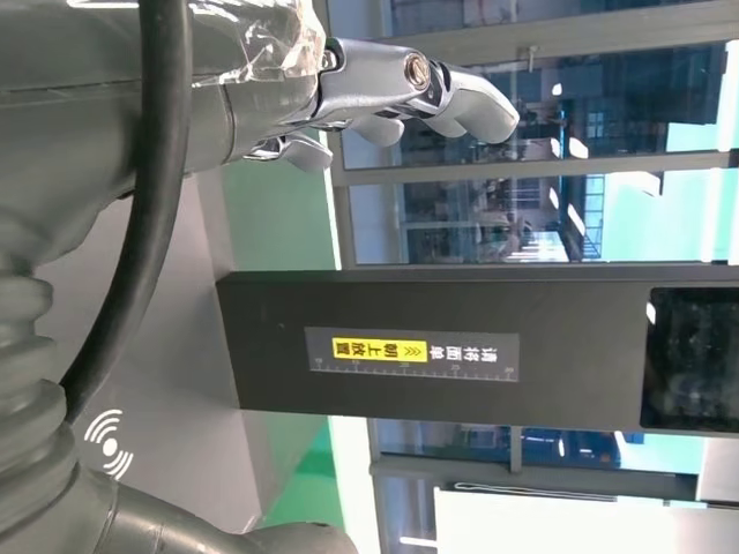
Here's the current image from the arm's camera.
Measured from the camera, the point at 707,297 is 40 cm away.
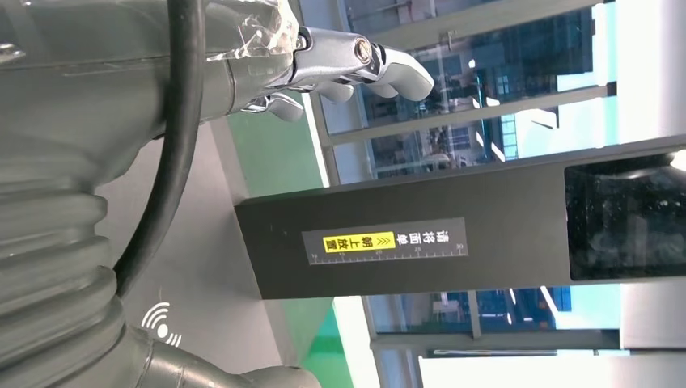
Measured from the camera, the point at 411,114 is 251 cm away.
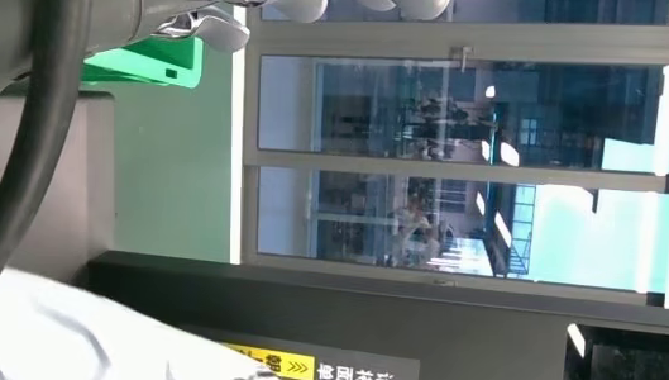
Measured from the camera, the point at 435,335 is 44 cm away.
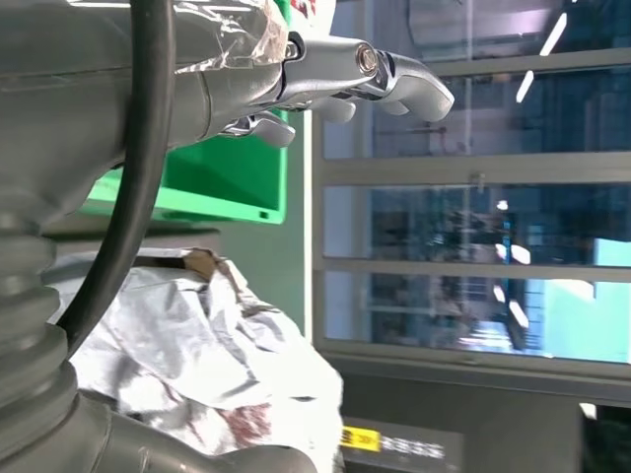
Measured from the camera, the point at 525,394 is 40 cm away.
